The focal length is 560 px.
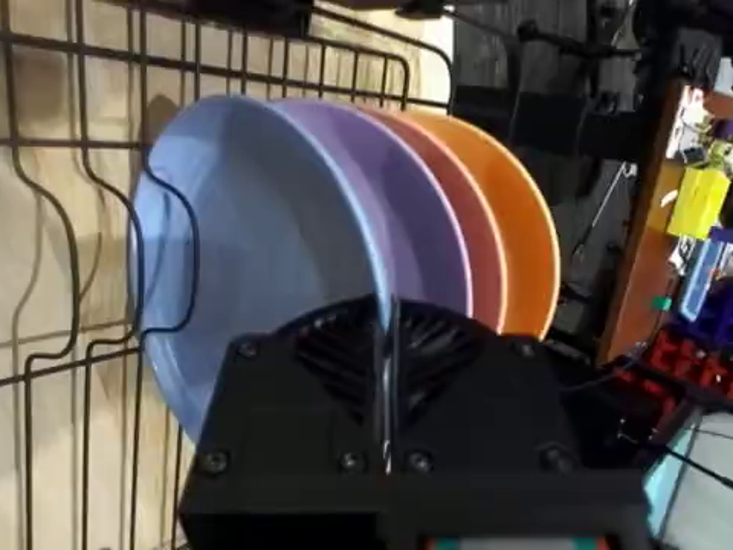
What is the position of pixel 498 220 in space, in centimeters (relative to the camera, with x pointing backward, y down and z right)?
(-30.5, -3.0, 7.3)

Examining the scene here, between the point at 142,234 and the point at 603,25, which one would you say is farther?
the point at 603,25

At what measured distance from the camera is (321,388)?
0.146 metres

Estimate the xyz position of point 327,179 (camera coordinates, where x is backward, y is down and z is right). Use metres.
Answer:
(-0.209, -0.036, -0.015)

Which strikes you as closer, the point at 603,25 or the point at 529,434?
the point at 529,434

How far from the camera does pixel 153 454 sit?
14.13 inches

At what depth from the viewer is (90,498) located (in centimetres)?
33.6

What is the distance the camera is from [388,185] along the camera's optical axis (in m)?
0.228

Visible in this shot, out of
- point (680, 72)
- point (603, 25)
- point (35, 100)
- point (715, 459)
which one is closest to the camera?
point (35, 100)

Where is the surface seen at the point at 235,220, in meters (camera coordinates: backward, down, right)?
(-0.236, -0.023, -0.055)

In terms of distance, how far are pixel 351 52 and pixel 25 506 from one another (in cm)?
33.0

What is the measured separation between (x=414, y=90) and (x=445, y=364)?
0.310 m

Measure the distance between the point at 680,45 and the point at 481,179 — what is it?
76.02 inches

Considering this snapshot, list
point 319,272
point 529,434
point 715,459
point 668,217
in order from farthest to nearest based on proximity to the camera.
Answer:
1. point 715,459
2. point 668,217
3. point 319,272
4. point 529,434

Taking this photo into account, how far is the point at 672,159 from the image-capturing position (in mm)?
1313

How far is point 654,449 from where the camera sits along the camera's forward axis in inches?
78.76

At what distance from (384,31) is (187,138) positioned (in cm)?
19.8

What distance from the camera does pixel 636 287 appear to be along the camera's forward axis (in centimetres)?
141.8

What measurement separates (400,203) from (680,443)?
2.372 m

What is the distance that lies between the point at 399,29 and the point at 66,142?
0.792 feet

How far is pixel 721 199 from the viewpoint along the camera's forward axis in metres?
1.478

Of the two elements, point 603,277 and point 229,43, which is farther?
point 603,277

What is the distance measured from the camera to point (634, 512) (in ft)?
0.343
